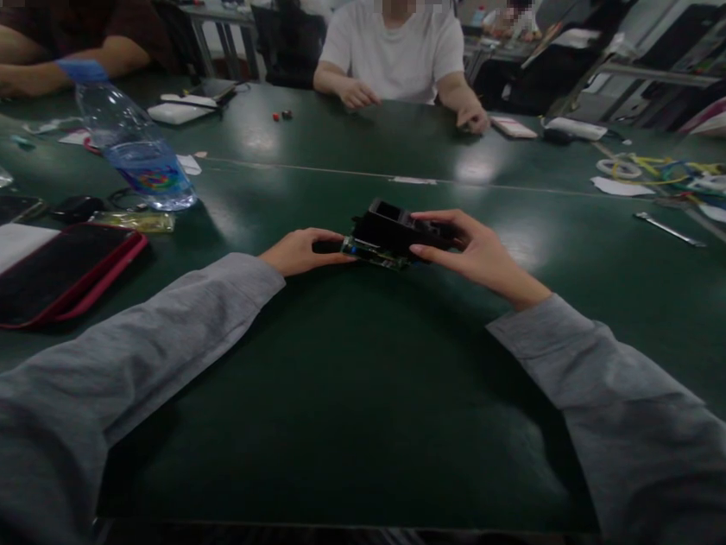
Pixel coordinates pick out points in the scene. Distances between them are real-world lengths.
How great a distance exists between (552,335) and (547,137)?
88.3 centimetres

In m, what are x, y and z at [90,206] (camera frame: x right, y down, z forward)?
(-0.390, -0.124, 0.381)

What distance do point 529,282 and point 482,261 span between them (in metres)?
0.05

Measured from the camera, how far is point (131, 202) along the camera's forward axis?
0.43m

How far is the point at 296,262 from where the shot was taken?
0.30 m

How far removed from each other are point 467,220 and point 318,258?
17.0 centimetres

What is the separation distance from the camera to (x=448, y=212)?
0.907ft

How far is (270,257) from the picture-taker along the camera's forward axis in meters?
0.29

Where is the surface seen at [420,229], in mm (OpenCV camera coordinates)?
(59, -57, 277)

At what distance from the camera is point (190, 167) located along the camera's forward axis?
0.50 meters

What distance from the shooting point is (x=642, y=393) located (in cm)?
19.1

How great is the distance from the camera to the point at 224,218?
4.08 meters

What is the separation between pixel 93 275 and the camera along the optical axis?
0.29 m

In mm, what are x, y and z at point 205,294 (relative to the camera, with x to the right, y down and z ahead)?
(-146, 28, 246)

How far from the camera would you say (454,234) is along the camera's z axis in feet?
0.98
